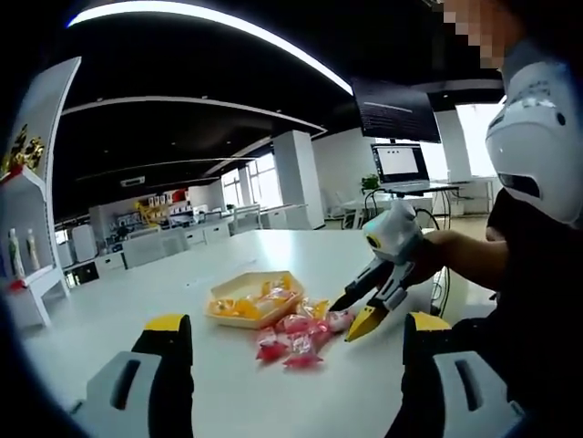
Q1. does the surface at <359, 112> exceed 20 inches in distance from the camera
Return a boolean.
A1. true

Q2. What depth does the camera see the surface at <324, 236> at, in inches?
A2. about 33.5 inches

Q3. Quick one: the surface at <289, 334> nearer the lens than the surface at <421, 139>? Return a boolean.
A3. true

